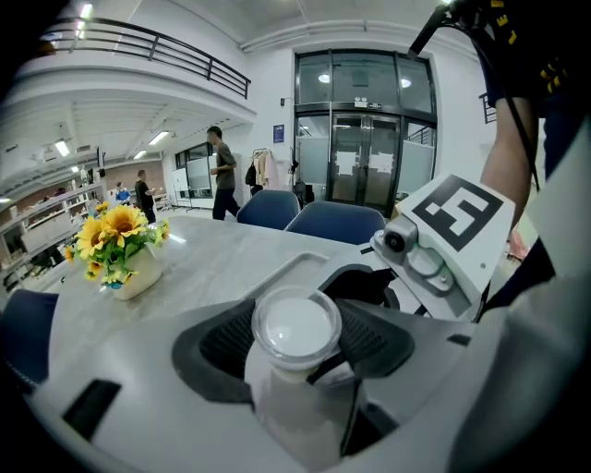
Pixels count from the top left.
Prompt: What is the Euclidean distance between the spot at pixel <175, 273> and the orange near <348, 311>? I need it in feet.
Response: not in view

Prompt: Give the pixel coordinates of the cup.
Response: <294, 326>

